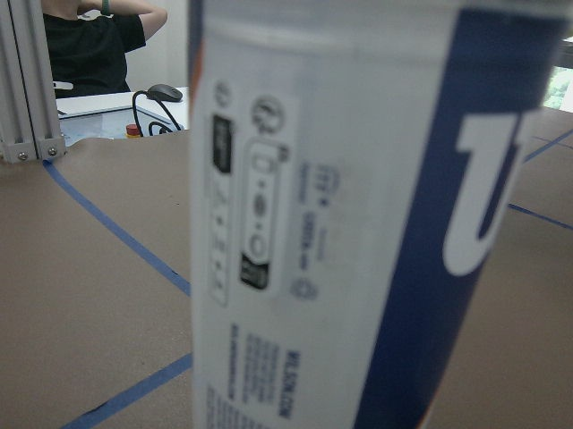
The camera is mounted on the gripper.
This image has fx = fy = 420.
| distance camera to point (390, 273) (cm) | 7.1 |
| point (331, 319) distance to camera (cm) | 7.7 |
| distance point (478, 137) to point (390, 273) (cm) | 2.6 |
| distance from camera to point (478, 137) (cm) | 6.2 |
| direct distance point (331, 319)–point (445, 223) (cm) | 2.7 |
